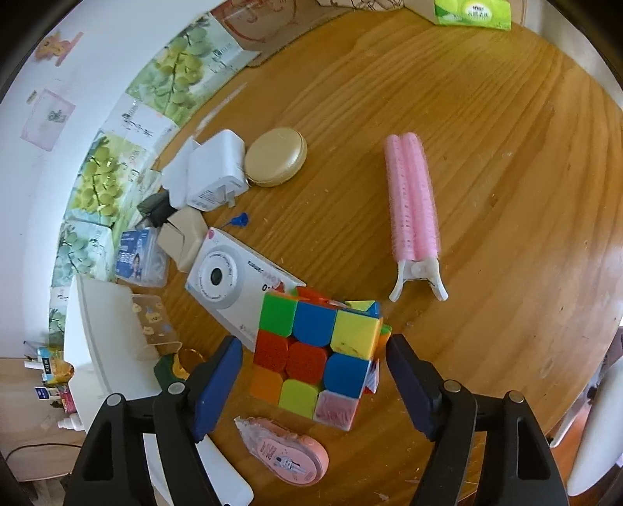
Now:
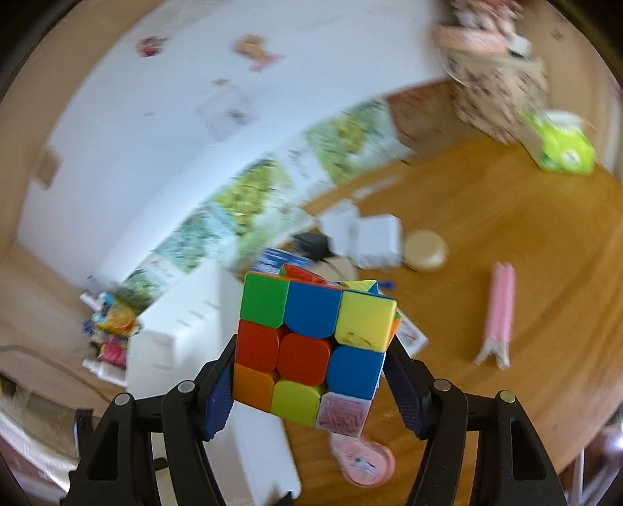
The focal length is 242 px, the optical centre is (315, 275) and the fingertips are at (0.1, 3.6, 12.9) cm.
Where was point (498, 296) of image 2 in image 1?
[403, 185]
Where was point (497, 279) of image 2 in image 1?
[395, 159]
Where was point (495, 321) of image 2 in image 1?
[408, 227]
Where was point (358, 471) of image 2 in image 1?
[286, 471]
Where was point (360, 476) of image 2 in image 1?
[291, 475]
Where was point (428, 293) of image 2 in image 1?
[293, 210]
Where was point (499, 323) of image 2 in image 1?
[415, 228]
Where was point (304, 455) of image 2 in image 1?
[235, 454]
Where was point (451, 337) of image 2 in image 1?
[340, 268]
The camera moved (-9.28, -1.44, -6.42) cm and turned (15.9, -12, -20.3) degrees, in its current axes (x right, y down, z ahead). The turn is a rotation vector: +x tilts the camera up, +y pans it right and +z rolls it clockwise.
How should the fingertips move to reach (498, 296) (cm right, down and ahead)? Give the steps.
Match in image 1: (403, 185)
Lens distortion: too large to triangulate
Depth ~ 18.2 cm
Right of the camera ~ 17.5 cm
Down from the camera ~ 2.0 cm
Offset = (right, down, depth) - fingertips = (17.5, 2.0, 18.2) - (0.1, 3.6, 12.9) = (17.4, -1.6, 5.3) cm
Between the fingers? no
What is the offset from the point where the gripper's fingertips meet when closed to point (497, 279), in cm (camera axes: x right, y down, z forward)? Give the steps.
Match in image 1: (395, 159)
Lens distortion: too large to triangulate
Depth ~ 19.0 cm
Right of the camera ~ 18.0 cm
Down from the camera ~ 0.4 cm
Offset = (right, down, depth) - fingertips = (18.0, 0.4, 19.0) - (0.1, 3.6, 12.9) = (17.9, -3.2, 6.1) cm
Between the fingers? no
